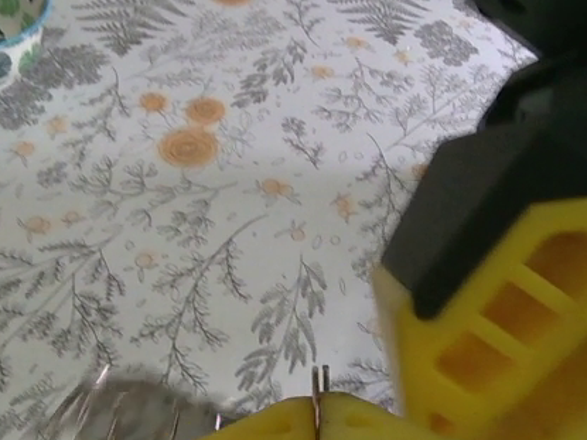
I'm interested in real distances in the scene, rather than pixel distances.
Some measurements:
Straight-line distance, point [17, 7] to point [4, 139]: 4.5 inches.
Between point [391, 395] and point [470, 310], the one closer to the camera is point [470, 310].
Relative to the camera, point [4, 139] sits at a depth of 14.3 inches.
